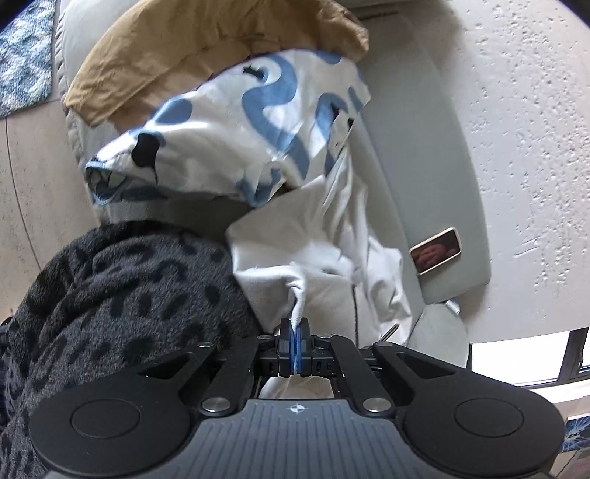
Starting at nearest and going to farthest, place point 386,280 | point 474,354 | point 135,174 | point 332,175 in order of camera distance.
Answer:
point 135,174
point 332,175
point 386,280
point 474,354

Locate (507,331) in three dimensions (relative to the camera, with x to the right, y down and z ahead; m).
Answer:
(0.869, 0.313, 0.855)

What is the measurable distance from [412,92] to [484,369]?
1.379 m

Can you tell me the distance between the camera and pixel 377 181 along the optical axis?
0.612 meters

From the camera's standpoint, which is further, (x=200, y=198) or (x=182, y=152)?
(x=200, y=198)

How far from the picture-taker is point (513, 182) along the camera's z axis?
66.3 cm

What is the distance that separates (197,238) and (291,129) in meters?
0.116

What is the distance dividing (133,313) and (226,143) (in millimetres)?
96

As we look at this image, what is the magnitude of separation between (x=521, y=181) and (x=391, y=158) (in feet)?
1.544

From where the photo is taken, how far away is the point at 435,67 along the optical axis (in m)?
0.588

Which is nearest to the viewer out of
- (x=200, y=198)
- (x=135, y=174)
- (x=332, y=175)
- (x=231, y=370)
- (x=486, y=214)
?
(x=231, y=370)

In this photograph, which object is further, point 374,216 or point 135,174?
point 374,216

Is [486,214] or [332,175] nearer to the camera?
[332,175]

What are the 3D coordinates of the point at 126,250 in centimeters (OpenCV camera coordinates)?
(-9.0, -0.3, 12.2)

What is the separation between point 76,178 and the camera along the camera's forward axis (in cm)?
41.4

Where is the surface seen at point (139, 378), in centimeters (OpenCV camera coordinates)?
(-4.5, 3.5, 6.2)

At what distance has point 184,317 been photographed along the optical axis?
113 millimetres

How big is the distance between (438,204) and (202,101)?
2.456 feet

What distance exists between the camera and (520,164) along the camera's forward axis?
62.4cm

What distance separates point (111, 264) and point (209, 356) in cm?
7.8

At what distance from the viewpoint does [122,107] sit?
11.3 centimetres

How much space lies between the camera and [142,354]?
0.307ft

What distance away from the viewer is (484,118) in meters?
0.638
